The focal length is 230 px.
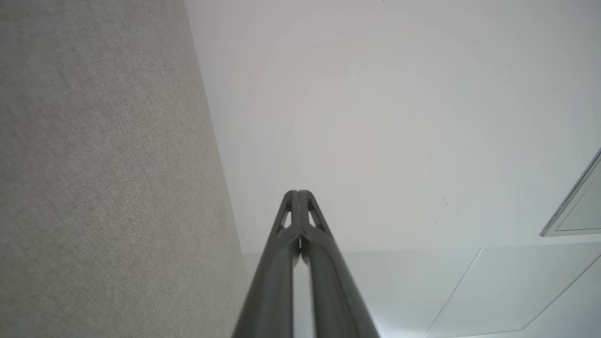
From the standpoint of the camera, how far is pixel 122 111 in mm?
189

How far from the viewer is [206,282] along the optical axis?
13.15 inches

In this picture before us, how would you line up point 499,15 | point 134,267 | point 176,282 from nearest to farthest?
point 134,267 → point 176,282 → point 499,15

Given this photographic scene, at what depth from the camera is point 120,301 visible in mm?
180

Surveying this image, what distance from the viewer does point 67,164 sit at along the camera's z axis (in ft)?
0.47

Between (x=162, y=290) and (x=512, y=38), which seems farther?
(x=512, y=38)

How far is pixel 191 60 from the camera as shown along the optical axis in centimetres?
32.4

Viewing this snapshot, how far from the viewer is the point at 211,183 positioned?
1.214 ft

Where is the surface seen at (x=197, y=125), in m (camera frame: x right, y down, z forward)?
(-0.144, -0.050, 0.330)

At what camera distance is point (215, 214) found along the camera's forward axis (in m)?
0.38

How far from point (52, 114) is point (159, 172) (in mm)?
109

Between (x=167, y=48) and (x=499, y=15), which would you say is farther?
(x=499, y=15)

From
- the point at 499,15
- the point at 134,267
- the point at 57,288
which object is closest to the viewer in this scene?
the point at 57,288

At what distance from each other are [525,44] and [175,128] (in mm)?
614

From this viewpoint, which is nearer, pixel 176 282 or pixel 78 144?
pixel 78 144

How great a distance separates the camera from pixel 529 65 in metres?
0.43

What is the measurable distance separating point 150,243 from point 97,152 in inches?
3.93

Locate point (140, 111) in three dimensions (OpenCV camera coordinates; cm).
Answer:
(-14.6, -4.5, 21.0)

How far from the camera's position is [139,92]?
21.0 cm

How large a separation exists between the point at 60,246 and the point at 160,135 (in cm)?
13.0

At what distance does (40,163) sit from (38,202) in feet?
0.07

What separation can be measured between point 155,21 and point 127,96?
0.333 feet

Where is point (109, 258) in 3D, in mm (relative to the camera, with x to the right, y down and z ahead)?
(-144, 75, 171)
